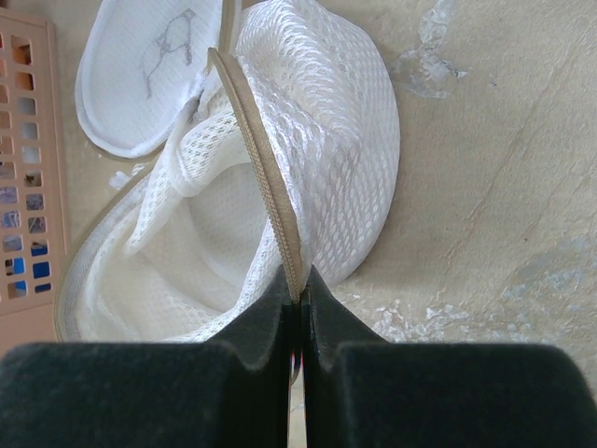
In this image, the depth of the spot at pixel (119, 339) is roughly 20 centimetres.
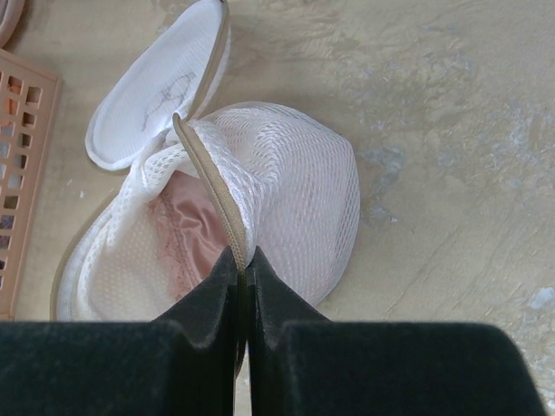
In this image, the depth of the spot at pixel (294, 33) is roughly 31 centimetres.
